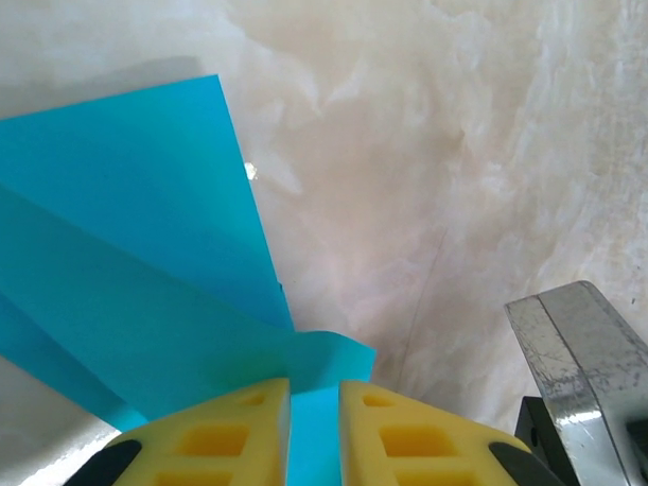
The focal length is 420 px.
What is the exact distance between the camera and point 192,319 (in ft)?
0.318

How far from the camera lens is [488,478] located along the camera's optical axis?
0.182 ft

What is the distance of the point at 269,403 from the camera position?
76 millimetres

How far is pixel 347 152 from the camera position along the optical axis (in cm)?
13.0

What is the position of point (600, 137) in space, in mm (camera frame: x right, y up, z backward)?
(180, 69, -274)

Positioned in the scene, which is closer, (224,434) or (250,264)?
(224,434)

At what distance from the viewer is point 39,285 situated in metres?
0.080

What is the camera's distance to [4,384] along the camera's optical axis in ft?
0.261

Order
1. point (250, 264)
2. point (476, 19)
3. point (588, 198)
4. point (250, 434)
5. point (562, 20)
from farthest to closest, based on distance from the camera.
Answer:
point (588, 198)
point (562, 20)
point (476, 19)
point (250, 264)
point (250, 434)

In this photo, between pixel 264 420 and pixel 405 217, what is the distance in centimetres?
10.1

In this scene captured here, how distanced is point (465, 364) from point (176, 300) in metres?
0.150

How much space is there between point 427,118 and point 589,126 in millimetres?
164

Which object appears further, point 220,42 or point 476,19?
point 476,19

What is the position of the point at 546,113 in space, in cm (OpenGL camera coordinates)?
(11.5, 6.7, -21.8)

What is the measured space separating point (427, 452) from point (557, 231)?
0.218 metres

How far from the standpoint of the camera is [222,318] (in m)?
0.101

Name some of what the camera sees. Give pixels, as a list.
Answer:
- grey metal block (584, 360)

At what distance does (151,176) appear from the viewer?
91 millimetres
